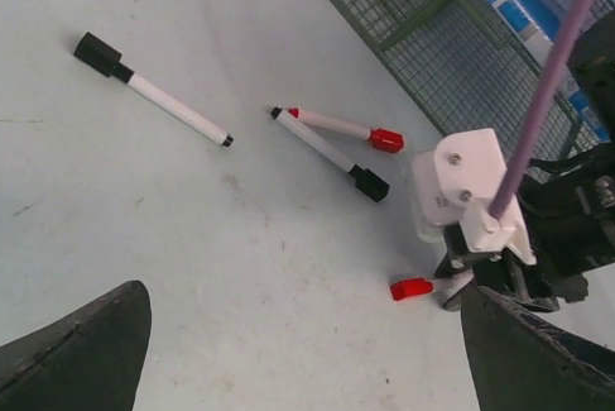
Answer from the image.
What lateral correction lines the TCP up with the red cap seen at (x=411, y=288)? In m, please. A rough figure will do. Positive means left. -0.07
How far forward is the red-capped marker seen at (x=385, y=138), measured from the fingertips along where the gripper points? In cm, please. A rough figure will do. 25
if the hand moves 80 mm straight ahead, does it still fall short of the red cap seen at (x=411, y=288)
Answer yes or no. yes
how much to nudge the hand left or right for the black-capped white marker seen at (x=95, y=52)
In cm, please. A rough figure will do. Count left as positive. 12
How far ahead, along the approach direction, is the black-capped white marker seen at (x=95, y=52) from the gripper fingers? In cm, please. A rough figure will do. 20
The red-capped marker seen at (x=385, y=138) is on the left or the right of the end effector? right
